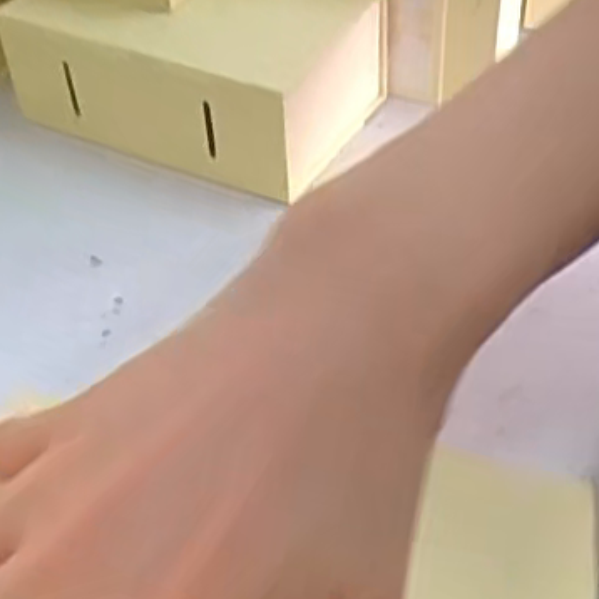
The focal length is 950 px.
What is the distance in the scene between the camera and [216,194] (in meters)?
0.454

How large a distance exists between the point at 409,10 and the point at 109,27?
144mm

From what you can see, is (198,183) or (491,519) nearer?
(491,519)

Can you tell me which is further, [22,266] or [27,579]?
[22,266]

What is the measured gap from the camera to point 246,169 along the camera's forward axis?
1.466 feet

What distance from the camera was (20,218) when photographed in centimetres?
43.1

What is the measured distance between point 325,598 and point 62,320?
238mm

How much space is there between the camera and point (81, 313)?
1.311ft

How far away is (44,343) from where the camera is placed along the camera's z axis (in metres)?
0.388

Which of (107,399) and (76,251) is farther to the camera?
(76,251)

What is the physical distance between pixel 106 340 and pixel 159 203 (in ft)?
0.256

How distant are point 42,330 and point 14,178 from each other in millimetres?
95

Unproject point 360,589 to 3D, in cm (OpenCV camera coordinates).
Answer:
(1.2, 5.8, 19.0)

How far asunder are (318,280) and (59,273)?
0.777 feet

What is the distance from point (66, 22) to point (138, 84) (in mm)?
46

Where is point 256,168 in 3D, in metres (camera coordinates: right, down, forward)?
(-0.020, -0.061, 0.443)

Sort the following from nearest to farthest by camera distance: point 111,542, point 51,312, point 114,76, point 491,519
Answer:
point 111,542 → point 491,519 → point 51,312 → point 114,76

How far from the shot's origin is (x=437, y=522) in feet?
0.877

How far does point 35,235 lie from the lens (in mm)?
426

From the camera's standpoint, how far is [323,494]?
0.189 meters

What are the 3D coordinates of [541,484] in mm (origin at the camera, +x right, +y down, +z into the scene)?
(69, 53, 267)

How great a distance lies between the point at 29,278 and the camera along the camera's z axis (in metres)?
0.412

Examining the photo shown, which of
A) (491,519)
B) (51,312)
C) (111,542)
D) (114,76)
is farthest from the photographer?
(114,76)
